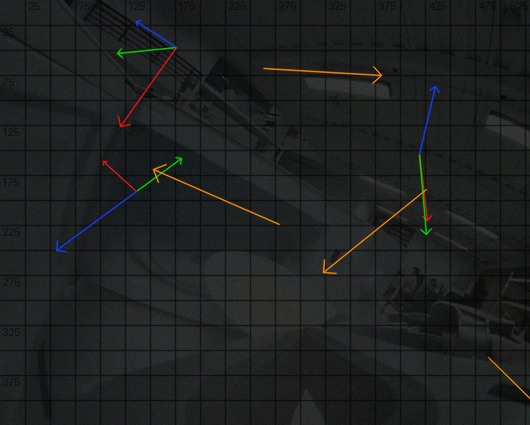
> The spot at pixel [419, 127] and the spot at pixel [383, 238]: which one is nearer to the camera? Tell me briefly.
The spot at pixel [383, 238] is the nearer one.
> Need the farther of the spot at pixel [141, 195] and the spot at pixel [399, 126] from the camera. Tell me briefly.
The spot at pixel [399, 126] is deeper.
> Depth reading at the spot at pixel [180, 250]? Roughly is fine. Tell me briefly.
Estimated at 39 cm.
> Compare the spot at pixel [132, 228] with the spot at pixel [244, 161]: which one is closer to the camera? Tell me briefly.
It looks like the spot at pixel [244, 161] is nearer.
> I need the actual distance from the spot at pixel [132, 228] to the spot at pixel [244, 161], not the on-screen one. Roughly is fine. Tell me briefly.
Close to 26 cm.
